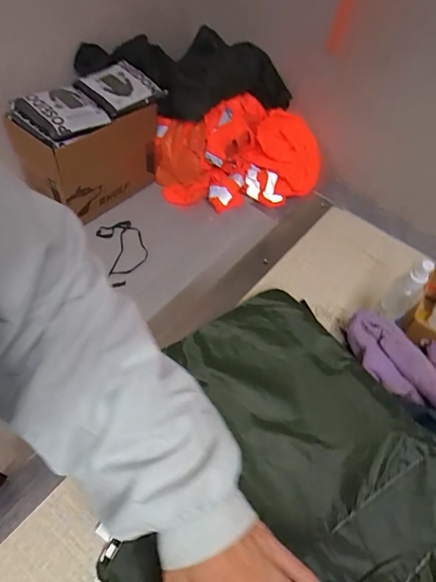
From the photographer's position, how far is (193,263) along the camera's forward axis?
190.9 centimetres

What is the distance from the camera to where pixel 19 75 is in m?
1.40

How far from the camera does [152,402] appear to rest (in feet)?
1.07

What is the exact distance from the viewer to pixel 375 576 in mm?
411

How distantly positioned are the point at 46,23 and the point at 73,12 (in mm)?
105

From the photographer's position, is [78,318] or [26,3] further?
[26,3]

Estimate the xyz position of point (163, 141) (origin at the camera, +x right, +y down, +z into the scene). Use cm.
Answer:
(-22.6, -61.3, 171.3)

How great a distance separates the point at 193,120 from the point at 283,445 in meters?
1.44

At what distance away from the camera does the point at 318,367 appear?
515 millimetres

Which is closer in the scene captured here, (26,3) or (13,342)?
(13,342)

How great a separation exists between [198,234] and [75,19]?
899 millimetres

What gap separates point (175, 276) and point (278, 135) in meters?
0.77

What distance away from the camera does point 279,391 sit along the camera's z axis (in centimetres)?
49.5

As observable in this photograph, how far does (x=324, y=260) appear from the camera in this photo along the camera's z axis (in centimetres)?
68.3

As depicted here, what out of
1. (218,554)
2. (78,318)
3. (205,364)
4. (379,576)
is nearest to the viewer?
(218,554)

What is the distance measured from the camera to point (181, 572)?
30.4 cm

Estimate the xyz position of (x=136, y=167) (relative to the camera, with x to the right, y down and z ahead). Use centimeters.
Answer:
(-33.0, -50.3, 169.5)

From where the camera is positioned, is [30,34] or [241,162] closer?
[30,34]

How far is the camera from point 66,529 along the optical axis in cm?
42.3

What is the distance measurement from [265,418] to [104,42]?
1.44 meters

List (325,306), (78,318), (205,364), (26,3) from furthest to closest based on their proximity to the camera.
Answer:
(26,3) → (325,306) → (205,364) → (78,318)

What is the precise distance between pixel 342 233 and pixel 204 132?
1090mm

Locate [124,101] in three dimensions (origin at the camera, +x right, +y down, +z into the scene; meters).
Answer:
(-0.339, -0.690, 1.517)
